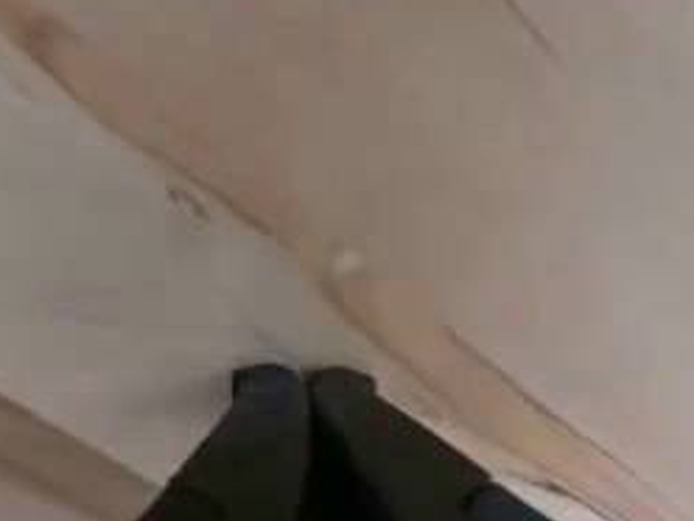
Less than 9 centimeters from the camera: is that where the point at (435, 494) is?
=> Yep.
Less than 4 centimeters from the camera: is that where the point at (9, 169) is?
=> Nope.
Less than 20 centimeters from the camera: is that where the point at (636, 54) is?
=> Yep.
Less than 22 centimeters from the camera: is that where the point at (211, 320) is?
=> Yep.
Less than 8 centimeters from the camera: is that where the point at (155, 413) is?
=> Nope.
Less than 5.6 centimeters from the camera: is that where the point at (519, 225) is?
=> Nope.
